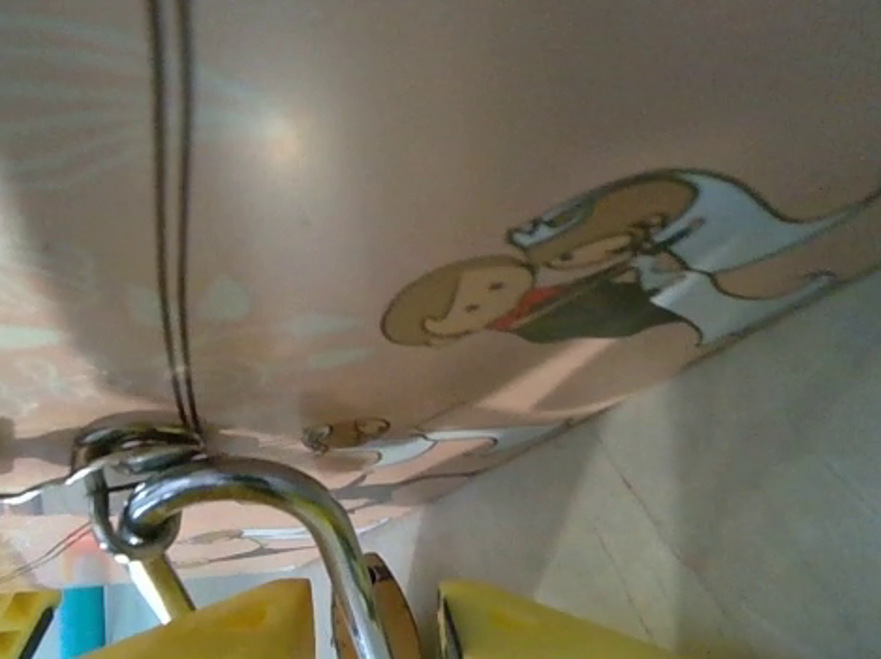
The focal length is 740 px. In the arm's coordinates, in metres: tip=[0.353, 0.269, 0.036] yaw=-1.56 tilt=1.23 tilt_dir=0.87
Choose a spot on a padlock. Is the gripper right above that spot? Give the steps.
Padlock: at (333, 534)
Going straight down, the gripper lands at: (374, 616)
Gap right in the picture ≈ 0.008 m, ignoring height (the point only appears left of the landing spot because of the viewpoint)
Gap up in the picture ≈ 0.011 m
Picture right, in the arm's axes = (cos(yaw), sin(yaw)) = (cos(-1.56), sin(-1.56)) = (0.011, -1.000)
Picture up, in the arm's axes = (-sin(yaw), cos(yaw)) = (1.000, 0.011)
Move = gap right × picture right + gap up × picture up = 0.008 × (0.011, -1.000) + 0.011 × (1.000, 0.011) = (0.011, -0.008) m
Goal = tip + move = (0.353, 0.269) + (0.011, -0.008) = (0.364, 0.261) m
Distance to move = √(0.011² + (-0.008)²) = 0.014 m
Lined up (within 0.02 m)? 0.014 < 0.02, so yes
